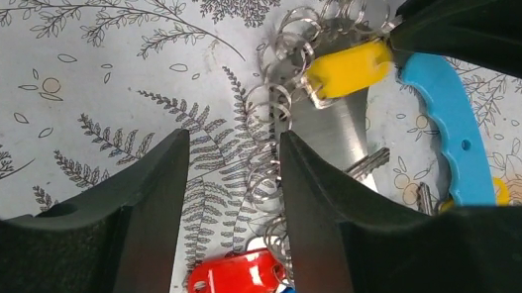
If the picture were flipped upside down, would the yellow-headed key @ (337, 74) be above the red-headed key @ (221, 282)?
No.

To swap the places of the yellow-headed key @ (337, 74) and the red-headed key @ (221, 282), which way in the image must the yellow-headed key @ (337, 74) move, left or right?
Left.

If rows were numbered upward starting from the bottom edge, which of the red-headed key @ (221, 282) or the yellow-headed key @ (337, 74) would be in a higher-numbered row?
The yellow-headed key.

On a slide of this picture viewed from its reverse side, which way from the yellow-headed key @ (337, 74) is the red-headed key @ (221, 282), left or right?
Right.

